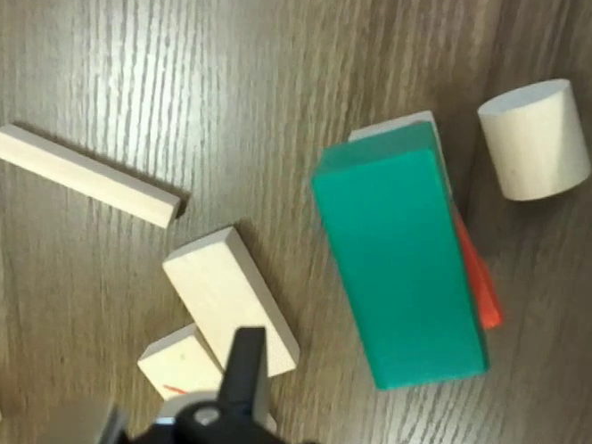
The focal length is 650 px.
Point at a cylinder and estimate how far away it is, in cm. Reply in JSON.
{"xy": [536, 147], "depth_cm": 20.4}
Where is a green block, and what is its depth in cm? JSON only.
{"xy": [400, 263], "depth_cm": 15.8}
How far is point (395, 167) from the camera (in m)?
0.15
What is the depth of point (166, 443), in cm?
11.2
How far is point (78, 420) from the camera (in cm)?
10.8
